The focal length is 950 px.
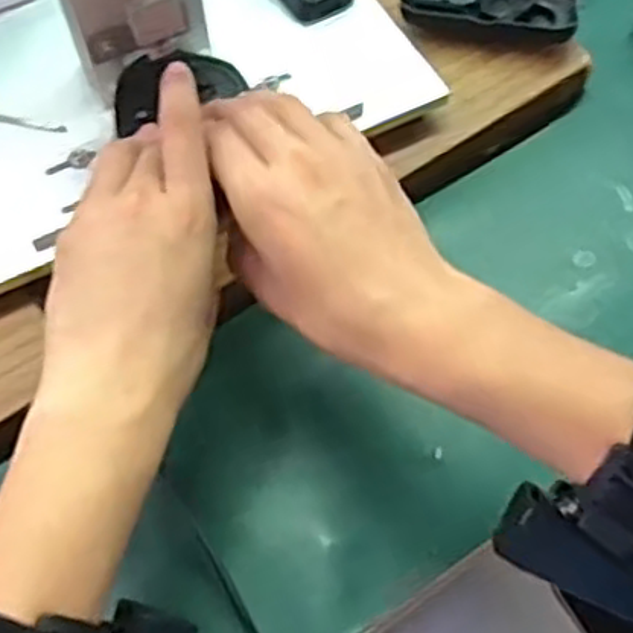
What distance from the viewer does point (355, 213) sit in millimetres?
402

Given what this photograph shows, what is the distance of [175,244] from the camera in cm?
40.2

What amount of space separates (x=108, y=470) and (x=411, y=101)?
11.42 inches

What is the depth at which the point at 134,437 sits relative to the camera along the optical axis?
0.378 metres

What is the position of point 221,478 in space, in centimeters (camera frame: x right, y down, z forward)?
(-5.0, 8.2, 49.8)

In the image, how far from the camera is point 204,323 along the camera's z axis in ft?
1.366

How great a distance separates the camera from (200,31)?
509mm

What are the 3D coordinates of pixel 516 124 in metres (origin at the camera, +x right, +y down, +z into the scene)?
(0.122, -0.118, 0.576)

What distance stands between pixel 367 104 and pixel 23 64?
0.716ft

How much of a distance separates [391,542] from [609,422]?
0.154 meters

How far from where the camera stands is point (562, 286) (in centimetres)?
54.5

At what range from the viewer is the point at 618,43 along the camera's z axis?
61.7 cm

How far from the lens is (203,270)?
1.352 ft

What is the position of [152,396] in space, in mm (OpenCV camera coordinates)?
(-67, 32, 387)

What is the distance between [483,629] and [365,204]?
300mm

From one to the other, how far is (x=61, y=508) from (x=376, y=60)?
0.330 m

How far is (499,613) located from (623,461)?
0.251 meters

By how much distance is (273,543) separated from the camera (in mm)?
483
